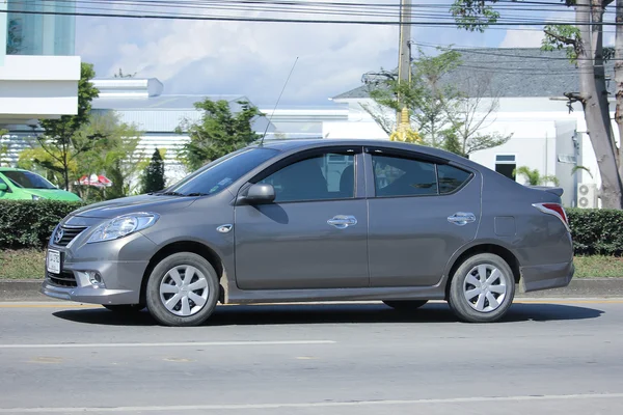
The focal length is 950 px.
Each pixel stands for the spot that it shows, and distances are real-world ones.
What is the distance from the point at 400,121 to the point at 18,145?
35.4m

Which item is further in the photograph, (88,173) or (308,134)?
(308,134)

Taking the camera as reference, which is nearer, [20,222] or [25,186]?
[20,222]

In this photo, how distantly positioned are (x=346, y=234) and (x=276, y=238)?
0.69 metres

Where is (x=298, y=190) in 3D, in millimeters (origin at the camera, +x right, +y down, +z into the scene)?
(-124, -164, 9117)

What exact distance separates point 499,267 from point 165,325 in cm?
336

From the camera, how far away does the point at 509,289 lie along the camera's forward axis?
31.5 ft

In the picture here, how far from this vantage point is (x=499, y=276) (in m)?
9.59

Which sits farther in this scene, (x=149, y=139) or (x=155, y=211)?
(x=149, y=139)

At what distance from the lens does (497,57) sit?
58.8 metres

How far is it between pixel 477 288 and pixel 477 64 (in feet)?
162

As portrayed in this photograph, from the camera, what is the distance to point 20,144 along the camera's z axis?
5462 cm

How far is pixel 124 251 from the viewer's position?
28.0 feet

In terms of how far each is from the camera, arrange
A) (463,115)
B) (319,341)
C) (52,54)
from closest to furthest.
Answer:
(319,341), (52,54), (463,115)

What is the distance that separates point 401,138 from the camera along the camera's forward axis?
2222cm

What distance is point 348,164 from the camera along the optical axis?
9.35m

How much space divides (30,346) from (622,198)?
15.4 m

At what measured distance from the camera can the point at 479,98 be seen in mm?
45406

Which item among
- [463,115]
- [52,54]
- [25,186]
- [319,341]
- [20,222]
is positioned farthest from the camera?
[463,115]

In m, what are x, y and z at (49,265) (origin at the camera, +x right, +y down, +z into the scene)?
(-2.50, 0.55, 9.09)

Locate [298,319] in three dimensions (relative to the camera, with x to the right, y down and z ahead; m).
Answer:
(-0.13, 1.16, 9.91)

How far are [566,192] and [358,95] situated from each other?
18.9m

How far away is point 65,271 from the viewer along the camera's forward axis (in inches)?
344
